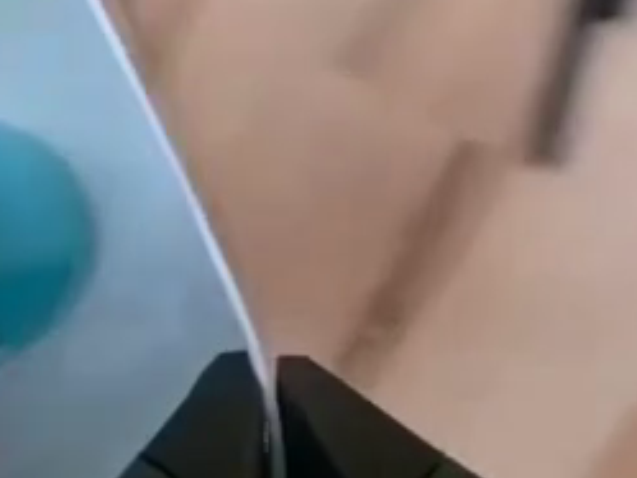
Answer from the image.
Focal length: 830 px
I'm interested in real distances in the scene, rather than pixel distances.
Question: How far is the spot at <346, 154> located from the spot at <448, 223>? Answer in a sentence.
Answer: Going straight from the spot at <346, 154> to the spot at <448, 223> covers 2.4cm.

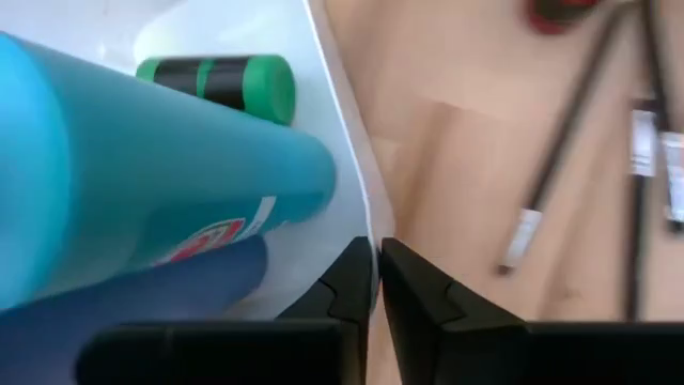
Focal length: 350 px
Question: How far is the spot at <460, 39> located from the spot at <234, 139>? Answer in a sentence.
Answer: Going straight from the spot at <460, 39> to the spot at <234, 139> covers 13.8cm.

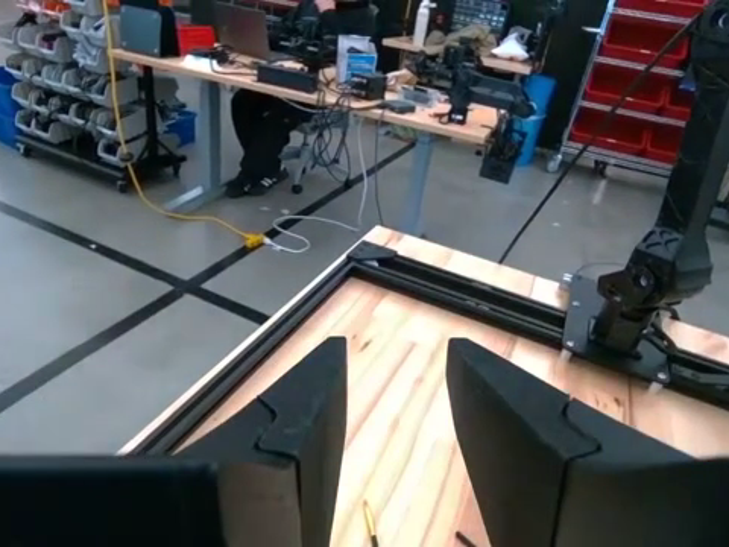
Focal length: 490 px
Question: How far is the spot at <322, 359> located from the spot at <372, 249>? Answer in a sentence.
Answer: Going straight from the spot at <322, 359> to the spot at <372, 249> covers 67.0cm.

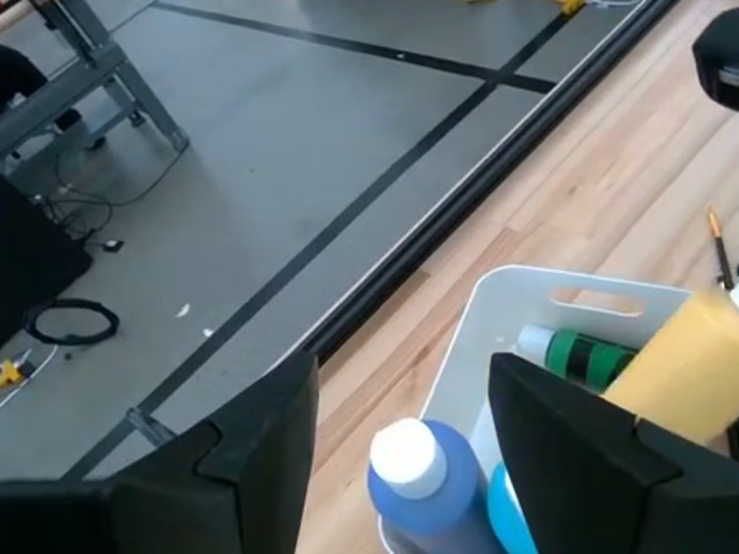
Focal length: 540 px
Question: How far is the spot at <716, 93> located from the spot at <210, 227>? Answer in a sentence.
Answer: Going straight from the spot at <716, 93> to the spot at <210, 227> covers 201.6cm.

